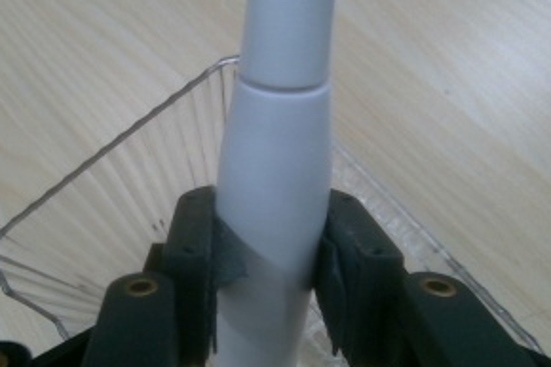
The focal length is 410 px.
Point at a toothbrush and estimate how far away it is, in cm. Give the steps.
Location: (272, 196)
Edges: (217, 190), (327, 193)
Size in the image = √((327 - 217)² + (193 - 190)²) = 110 px
Actual size ≈ 2.3 cm
Distance from the camera = focal length · actual size / size in the image = 410 · 2.3 / 110 = 8.6 cm
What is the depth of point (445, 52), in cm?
25.9
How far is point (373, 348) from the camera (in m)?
0.076
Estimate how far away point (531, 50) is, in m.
0.260
